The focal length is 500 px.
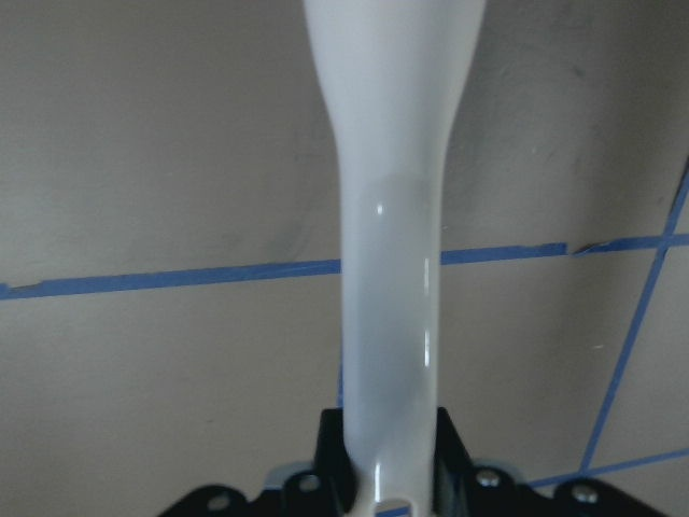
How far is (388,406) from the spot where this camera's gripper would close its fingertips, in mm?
46

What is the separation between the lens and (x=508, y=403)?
40.2 cm

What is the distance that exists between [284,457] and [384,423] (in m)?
0.27

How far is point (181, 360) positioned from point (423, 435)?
0.736 feet

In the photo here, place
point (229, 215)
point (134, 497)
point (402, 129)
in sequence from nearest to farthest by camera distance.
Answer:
point (402, 129) < point (229, 215) < point (134, 497)

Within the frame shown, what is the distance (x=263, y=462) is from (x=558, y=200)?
277 millimetres

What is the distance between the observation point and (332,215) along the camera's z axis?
0.29 meters

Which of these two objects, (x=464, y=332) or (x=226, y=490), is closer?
(x=226, y=490)

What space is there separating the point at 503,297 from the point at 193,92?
0.24 m

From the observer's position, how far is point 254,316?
12.18 inches

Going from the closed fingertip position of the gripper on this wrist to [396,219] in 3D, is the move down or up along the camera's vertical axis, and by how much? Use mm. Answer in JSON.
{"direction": "up", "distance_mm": 68}

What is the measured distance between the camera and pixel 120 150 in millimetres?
249

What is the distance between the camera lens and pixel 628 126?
1.039 feet

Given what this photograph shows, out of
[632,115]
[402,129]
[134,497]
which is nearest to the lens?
[402,129]

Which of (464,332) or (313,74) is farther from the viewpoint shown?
(464,332)

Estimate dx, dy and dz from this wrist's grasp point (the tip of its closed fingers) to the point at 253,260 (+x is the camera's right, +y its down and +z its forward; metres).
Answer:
(-0.068, -0.057, 0.133)

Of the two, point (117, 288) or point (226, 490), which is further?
point (117, 288)

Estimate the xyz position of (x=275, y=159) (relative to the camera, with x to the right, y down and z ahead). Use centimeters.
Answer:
(-4.1, -5.2, 27.0)

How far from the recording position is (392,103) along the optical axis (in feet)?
0.33

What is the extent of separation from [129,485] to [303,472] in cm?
28.9

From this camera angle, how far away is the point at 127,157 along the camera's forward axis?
0.25 meters

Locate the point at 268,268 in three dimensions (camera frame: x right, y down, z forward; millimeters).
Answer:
(-49, 8, 297)

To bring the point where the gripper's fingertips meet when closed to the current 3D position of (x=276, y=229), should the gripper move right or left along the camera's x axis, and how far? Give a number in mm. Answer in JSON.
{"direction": "left", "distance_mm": 54}

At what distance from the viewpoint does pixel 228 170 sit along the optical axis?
26.7cm

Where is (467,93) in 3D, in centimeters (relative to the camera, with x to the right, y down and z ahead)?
(6.6, -9.2, 28.1)

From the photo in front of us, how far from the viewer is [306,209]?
287 millimetres

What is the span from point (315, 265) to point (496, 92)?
14.6 centimetres
